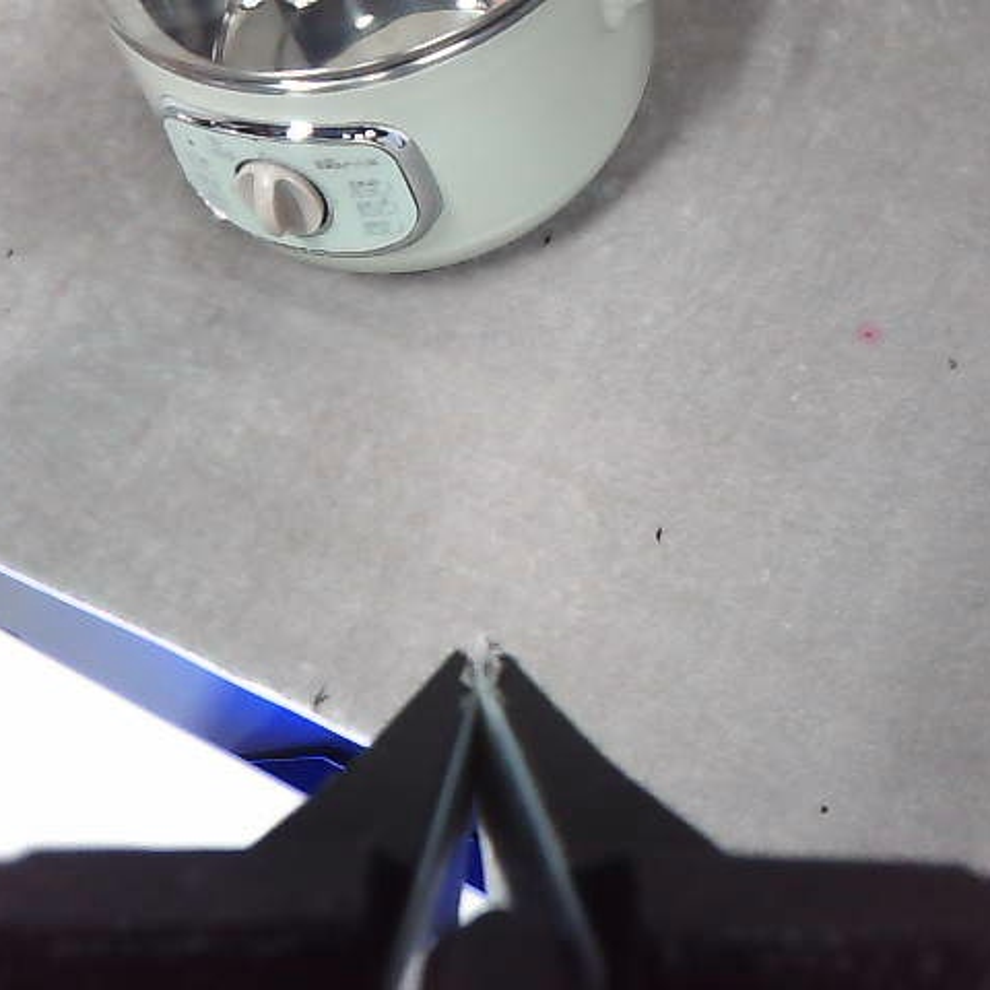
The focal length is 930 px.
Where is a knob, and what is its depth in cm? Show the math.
Position in the image: (287, 205)
Edges: (257, 161), (310, 237)
Size in pixels = √((310 - 257)² + (237 - 161)²) = 93 px
Actual size ≈ 3.7 cm
Distance from the camera = focal length · actual size / size in pixels = 930 · 3.7 / 93 = 37.0 cm
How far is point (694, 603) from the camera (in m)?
0.388
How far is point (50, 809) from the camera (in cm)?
39.5
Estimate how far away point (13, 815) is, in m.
0.397
